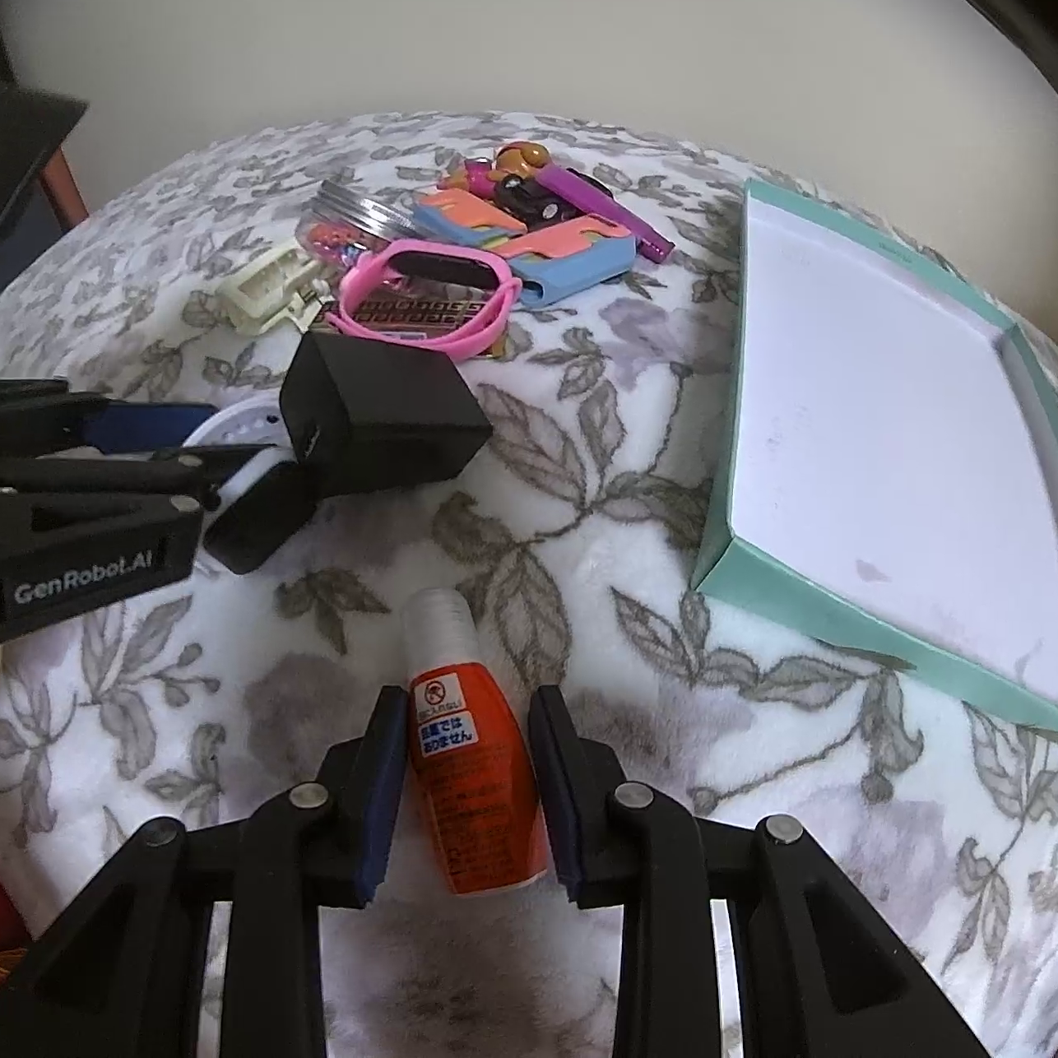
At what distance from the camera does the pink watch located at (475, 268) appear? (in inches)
About 6.3 inches.
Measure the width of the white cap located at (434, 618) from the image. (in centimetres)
1.8 centimetres or so.
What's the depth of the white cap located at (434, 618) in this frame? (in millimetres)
That's 126 millimetres.
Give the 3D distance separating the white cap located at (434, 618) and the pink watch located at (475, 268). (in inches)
approx 4.9 inches
